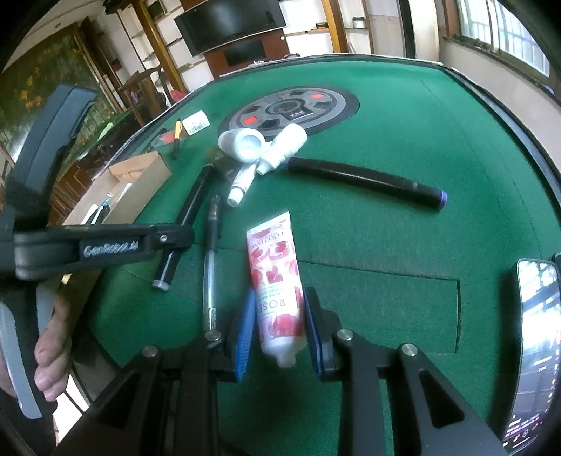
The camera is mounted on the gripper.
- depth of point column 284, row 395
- 3.9 in
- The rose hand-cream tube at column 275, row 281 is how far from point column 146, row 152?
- 16.1 in
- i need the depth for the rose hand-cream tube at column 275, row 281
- 4.9 in
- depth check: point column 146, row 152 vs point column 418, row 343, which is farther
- point column 146, row 152
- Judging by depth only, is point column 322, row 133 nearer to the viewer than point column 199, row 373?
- nope
